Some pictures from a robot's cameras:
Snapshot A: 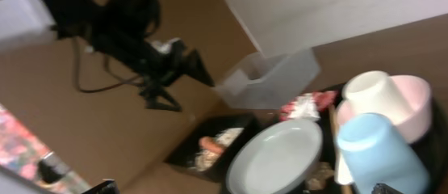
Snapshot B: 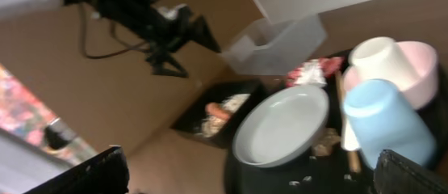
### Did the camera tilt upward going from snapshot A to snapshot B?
No

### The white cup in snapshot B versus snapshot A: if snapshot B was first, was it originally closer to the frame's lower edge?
No

